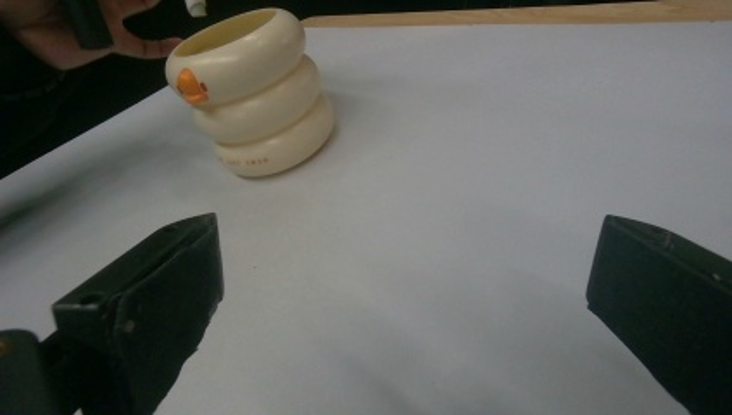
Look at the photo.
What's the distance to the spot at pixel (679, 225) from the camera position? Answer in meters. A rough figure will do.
approximately 0.17 meters
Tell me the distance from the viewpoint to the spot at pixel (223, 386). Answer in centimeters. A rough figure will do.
approximately 18 centimeters
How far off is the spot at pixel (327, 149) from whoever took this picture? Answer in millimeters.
approximately 302 millimeters
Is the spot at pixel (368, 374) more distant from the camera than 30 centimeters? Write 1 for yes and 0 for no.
0
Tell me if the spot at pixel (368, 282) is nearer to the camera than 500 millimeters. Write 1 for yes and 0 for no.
1
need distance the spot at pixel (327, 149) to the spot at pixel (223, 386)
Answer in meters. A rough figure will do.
approximately 0.19 meters
